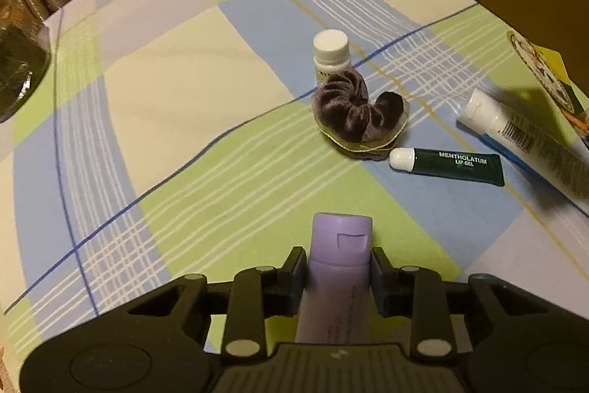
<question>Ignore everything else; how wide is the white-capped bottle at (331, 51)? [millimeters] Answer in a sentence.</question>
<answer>Measured across, the white-capped bottle at (331, 51) comes to 26 mm.</answer>
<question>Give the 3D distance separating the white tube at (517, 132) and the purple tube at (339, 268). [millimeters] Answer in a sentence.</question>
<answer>The distance from the white tube at (517, 132) to the purple tube at (339, 268) is 159 mm.</answer>
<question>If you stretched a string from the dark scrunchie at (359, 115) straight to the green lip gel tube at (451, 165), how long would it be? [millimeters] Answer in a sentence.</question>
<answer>The dark scrunchie at (359, 115) and the green lip gel tube at (451, 165) are 70 mm apart.</answer>
